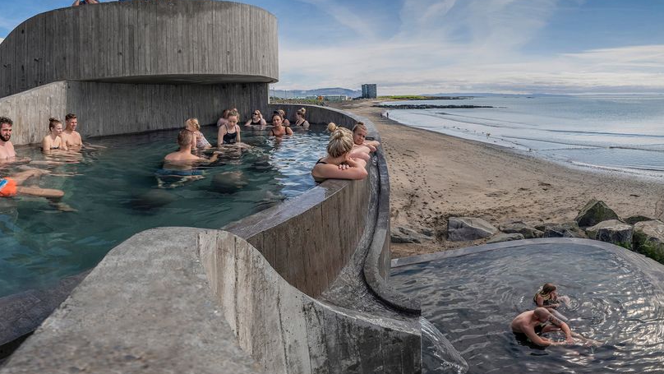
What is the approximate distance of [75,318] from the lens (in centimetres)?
160

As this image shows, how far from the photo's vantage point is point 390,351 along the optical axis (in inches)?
156

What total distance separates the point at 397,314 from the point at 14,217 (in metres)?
4.02

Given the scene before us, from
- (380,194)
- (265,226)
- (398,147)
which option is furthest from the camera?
(398,147)

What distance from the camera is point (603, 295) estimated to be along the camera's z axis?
24.3 ft

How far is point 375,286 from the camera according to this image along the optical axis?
4.84 meters

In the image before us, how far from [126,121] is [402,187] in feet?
26.1

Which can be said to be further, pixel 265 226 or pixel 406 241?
pixel 406 241

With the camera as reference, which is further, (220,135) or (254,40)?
(254,40)

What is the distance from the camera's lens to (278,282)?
294 centimetres

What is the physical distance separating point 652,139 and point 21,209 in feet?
137

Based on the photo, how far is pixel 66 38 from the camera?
1266 centimetres

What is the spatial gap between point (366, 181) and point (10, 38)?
12.2 m

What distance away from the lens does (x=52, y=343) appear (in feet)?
4.79

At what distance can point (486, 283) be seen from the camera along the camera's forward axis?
7833 mm

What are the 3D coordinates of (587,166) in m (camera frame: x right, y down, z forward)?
(11.00, -0.88, 23.99)

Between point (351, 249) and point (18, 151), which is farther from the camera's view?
point (18, 151)

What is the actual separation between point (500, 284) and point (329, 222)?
399 centimetres

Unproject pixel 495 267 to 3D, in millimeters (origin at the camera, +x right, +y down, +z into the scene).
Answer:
(2470, 1221, 8421)

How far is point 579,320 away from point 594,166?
19.2 m

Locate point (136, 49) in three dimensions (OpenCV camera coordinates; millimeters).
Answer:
(-4447, -3113, 12496)

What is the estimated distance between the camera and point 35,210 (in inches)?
234

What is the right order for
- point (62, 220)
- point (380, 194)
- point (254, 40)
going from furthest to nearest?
point (254, 40)
point (380, 194)
point (62, 220)
